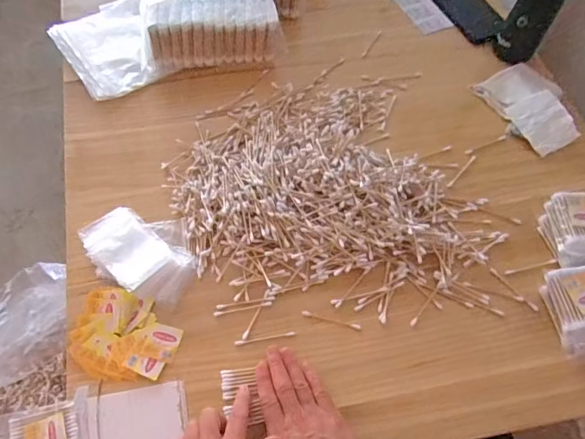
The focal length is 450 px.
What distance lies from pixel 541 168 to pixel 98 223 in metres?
0.568

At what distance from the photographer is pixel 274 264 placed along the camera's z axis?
20.93 inches

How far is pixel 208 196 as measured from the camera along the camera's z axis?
0.546 meters

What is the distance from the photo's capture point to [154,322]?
48.6 cm

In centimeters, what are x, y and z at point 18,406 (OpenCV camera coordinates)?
(-50.3, 34.2, 74.6)

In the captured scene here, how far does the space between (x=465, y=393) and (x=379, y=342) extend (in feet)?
0.335

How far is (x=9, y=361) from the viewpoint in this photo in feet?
2.489

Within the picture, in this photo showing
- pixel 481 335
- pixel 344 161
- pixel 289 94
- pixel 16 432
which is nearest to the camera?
pixel 16 432

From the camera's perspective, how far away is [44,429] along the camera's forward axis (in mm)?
414

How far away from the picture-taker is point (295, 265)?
529 millimetres

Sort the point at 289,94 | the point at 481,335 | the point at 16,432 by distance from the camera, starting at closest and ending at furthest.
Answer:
1. the point at 16,432
2. the point at 481,335
3. the point at 289,94

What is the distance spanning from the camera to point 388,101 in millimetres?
678

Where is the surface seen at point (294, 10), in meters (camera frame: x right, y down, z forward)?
(0.000, -0.330, 0.750)

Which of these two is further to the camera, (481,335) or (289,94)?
(289,94)

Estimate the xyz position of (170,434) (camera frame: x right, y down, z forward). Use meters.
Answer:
(-0.125, 0.221, 0.428)

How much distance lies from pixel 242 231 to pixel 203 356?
153mm

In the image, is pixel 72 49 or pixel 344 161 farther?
pixel 72 49

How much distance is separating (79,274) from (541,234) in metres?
0.556

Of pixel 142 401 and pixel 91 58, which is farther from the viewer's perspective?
pixel 91 58

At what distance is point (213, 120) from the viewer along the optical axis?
65.0cm

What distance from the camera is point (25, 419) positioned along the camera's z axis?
418mm

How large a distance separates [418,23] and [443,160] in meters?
0.264

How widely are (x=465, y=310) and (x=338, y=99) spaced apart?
337mm
